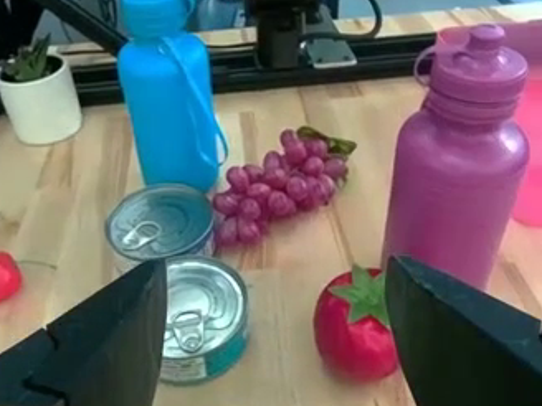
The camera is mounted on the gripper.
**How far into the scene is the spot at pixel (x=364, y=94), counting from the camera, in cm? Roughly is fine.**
62

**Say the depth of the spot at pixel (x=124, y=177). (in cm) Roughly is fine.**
51

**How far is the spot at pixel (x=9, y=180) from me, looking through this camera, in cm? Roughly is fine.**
51

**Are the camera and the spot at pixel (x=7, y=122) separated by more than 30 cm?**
yes

